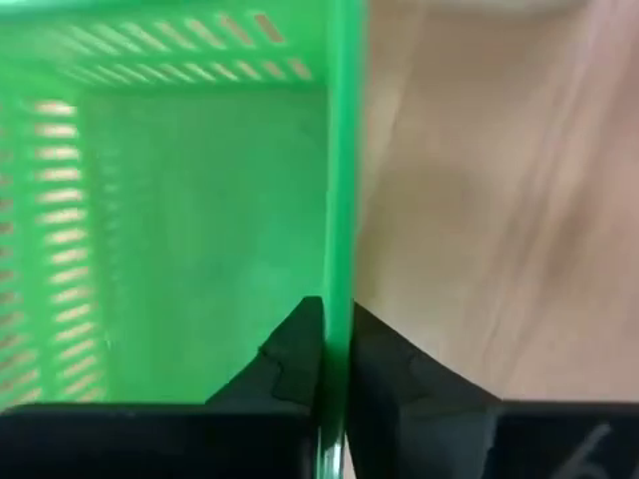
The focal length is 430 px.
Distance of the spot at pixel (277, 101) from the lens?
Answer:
153 millimetres.
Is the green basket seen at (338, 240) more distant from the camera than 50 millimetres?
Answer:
Yes.
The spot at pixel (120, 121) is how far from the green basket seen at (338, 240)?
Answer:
125 millimetres.
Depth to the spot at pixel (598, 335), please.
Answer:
148 millimetres.
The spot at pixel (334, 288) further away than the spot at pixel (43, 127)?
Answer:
No.
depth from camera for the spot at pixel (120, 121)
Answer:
164 millimetres.
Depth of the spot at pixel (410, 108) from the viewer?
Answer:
150 millimetres.
